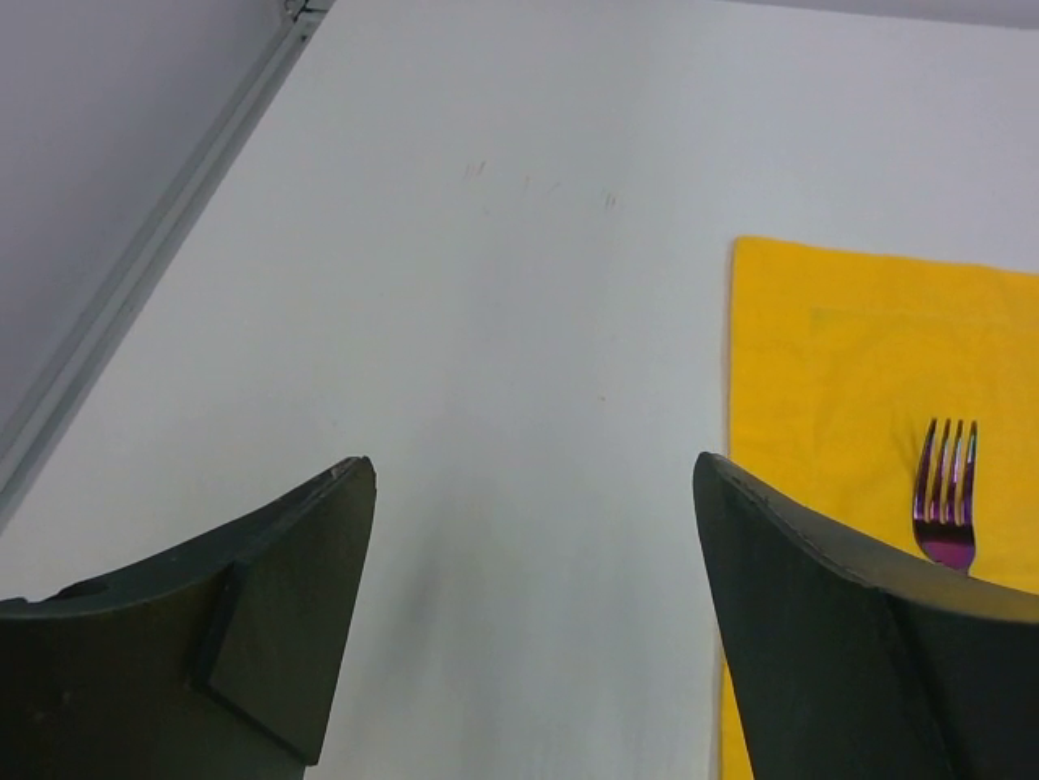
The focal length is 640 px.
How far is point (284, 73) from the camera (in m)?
0.502
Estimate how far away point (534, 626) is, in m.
0.270
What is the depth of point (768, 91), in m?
0.457
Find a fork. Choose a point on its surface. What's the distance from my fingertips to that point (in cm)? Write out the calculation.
Where the fingertips would meet: at (531, 472), depth ≈ 14.9 cm
Fork: at (944, 494), depth ≈ 29.3 cm
Forward = object depth − fingertip depth = 29.3 − 14.9 = 14.4 cm
Right of the fingertips ≈ 19.4 cm
Down from the fingertips ≈ 2.9 cm
Distance = √(forward² + right² + down²) = √(14.4² + 19.4² + 2.9²) = 24.3 cm
